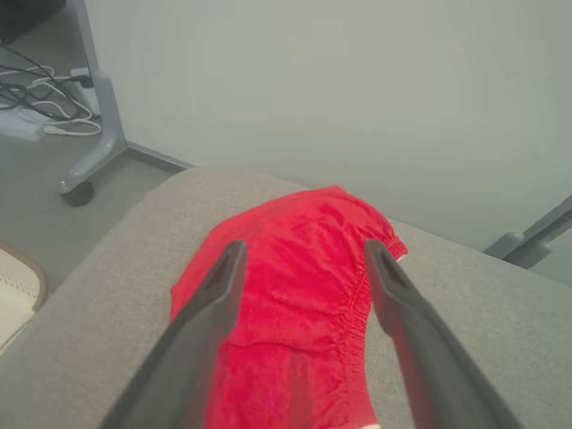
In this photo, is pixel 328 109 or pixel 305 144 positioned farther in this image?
pixel 305 144

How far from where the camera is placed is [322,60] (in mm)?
484

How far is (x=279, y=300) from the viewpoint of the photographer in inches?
8.11

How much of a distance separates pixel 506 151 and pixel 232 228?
0.505 m

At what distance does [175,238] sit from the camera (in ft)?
0.902

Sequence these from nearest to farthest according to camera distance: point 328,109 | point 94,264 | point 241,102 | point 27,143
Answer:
point 94,264 → point 328,109 → point 241,102 → point 27,143

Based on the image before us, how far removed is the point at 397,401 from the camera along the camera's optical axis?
19.4 cm

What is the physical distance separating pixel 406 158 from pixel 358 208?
315mm

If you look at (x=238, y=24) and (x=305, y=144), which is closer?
(x=238, y=24)

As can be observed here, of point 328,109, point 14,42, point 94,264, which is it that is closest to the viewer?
point 94,264

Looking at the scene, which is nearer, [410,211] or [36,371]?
[36,371]

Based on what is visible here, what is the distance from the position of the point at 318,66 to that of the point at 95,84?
50.4 cm

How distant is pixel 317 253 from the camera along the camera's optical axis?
0.790 feet

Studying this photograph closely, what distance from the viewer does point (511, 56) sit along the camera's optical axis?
393 millimetres

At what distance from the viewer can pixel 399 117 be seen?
50.3 centimetres

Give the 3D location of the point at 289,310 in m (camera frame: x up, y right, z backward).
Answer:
(-0.068, 0.003, -0.203)

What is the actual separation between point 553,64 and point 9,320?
96.3cm

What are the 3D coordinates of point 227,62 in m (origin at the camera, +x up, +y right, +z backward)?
(0.269, -0.103, -0.539)

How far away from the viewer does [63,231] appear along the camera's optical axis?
2.149 ft

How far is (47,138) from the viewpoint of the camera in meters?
0.839

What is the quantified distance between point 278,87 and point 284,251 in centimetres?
40.2

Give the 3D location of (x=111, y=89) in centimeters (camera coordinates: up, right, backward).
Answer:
(27.2, -38.0, -67.2)

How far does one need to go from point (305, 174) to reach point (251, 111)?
172 millimetres
